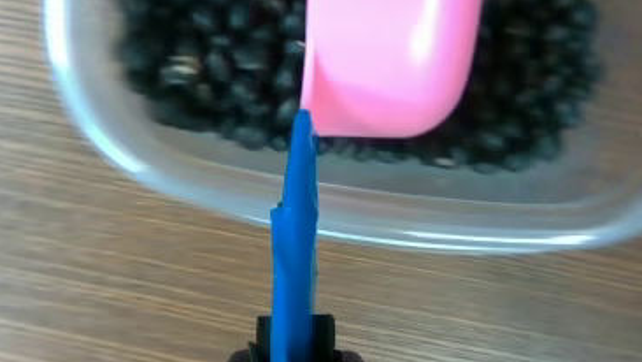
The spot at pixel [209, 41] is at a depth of 15.0 centimeters.
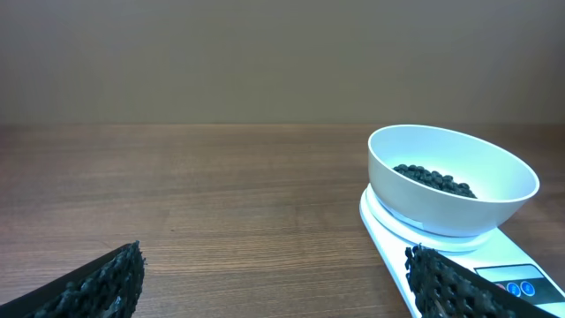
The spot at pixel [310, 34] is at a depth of 54.7 centimeters.
